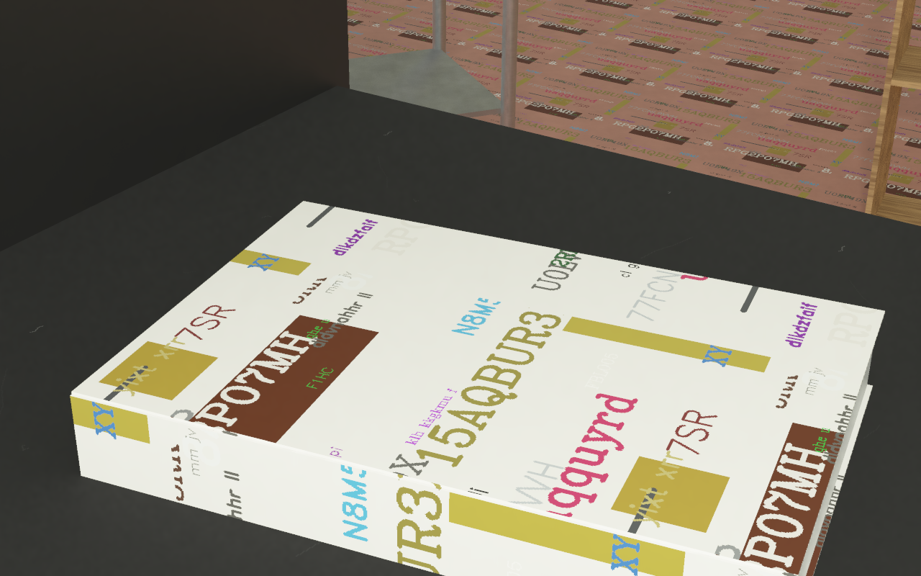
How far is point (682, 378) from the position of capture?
19.73 inches

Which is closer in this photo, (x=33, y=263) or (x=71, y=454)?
(x=71, y=454)

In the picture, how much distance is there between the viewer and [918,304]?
619 mm

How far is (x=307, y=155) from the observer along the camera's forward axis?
2.469 feet

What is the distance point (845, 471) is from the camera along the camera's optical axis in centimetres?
51.0

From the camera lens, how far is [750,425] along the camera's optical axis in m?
0.48

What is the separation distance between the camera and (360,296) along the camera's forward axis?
0.55 m

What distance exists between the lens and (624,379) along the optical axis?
0.50m

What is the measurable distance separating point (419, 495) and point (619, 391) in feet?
0.28

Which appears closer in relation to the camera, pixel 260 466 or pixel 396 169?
pixel 260 466

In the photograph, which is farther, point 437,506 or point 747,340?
point 747,340

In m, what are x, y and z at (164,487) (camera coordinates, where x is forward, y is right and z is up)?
(0.492, -0.099, -0.067)

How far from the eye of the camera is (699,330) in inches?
20.88

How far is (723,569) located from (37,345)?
298mm

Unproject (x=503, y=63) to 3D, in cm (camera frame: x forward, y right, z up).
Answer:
(200.0, 5.8, 30.5)

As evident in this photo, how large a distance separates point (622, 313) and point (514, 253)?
0.201 ft

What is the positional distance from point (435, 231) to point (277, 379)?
126mm
